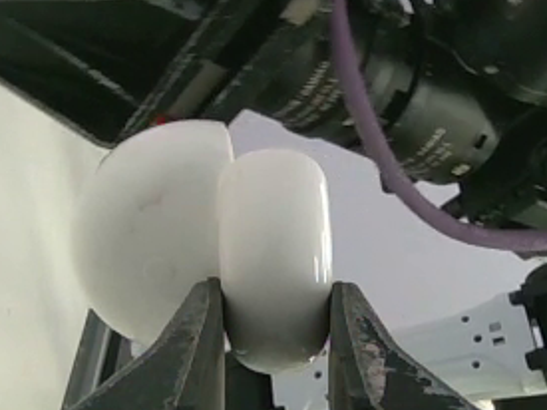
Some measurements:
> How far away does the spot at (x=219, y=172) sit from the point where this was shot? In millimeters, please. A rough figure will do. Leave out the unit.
152
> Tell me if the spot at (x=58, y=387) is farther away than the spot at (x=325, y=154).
nope
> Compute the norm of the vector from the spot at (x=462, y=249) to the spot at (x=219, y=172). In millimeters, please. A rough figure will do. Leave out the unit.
836
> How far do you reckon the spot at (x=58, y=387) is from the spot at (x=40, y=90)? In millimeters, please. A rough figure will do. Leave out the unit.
321
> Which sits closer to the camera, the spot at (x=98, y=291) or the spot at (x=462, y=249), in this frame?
spot at (x=98, y=291)
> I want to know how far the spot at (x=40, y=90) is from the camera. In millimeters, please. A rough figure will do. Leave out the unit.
255
